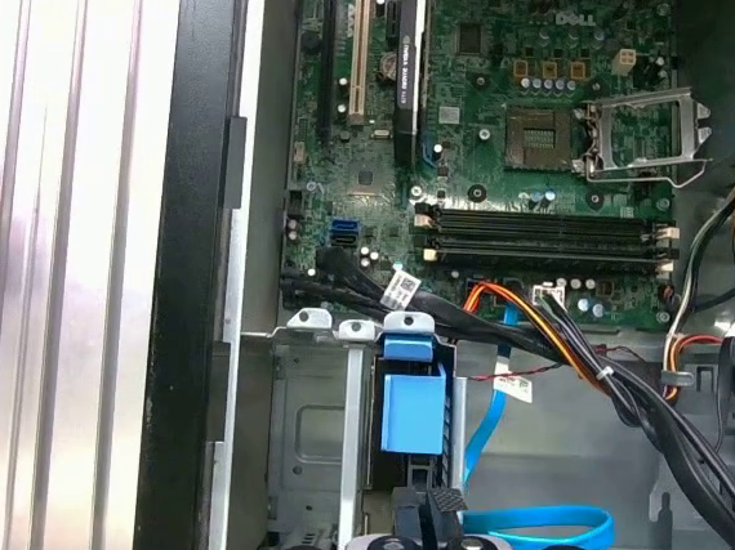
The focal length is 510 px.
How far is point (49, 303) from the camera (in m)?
0.339
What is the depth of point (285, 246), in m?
0.317
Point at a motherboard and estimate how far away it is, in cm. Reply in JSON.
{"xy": [495, 141], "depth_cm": 32.6}
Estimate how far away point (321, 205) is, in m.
0.322
